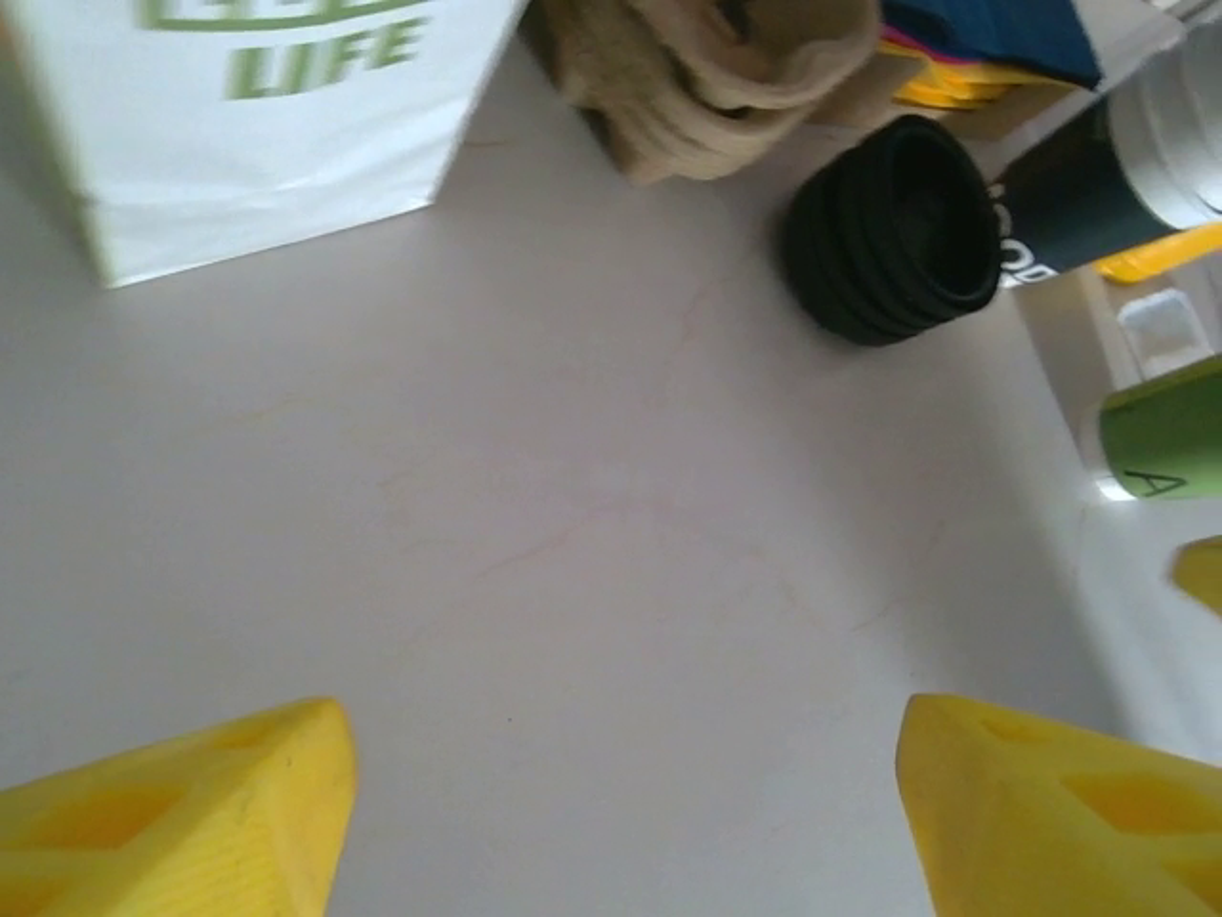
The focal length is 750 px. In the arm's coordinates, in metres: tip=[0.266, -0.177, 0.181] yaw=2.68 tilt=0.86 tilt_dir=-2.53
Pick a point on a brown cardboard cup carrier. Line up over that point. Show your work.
Brown cardboard cup carrier: pixel (707, 77)
Where the gripper would land: (367, 703)
Gap right in the picture ≈ 0.073 m
Gap up in the picture ≈ 0.192 m
Picture right, in the arm's axes = (cos(yaw), sin(yaw)) = (cos(2.68), sin(2.68)) = (-0.895, 0.445)
Picture up, in the arm's axes = (-sin(yaw), cos(yaw)) = (-0.445, -0.895)
Move = gap right × picture right + gap up × picture up = 0.073 × (-0.895, 0.445) + 0.192 × (-0.445, -0.895) = (-0.151, -0.139) m
New position = tip + move = (0.266, -0.177) + (-0.151, -0.139) = (0.115, -0.316) m
Length of the move = √((-0.151)² + (-0.139)²) = 0.205 m
Lined up already (within 0.02 m)? 0.205 ≥ 0.02, so no
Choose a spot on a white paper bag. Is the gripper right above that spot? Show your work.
White paper bag: pixel (249, 134)
Where the gripper would land: (367, 703)
Gap right in the picture ≈ -0.054 m
Gap up in the picture ≈ 0.133 m
Picture right, in the arm's axes = (cos(yaw), sin(yaw)) = (cos(2.68), sin(2.68)) = (-0.895, 0.445)
Picture up, in the arm's axes = (-sin(yaw), cos(yaw)) = (-0.445, -0.895)
Move = gap right × picture right + gap up × picture up = -0.054 × (-0.895, 0.445) + 0.133 × (-0.445, -0.895) = (-0.011, -0.143) m
New position = tip + move = (0.266, -0.177) + (-0.011, -0.143) = (0.255, -0.320) m
Length of the move = √((-0.011)² + (-0.143)²) = 0.143 m
Lined up (within 0.02 m)? 0.143 ≥ 0.02, so no
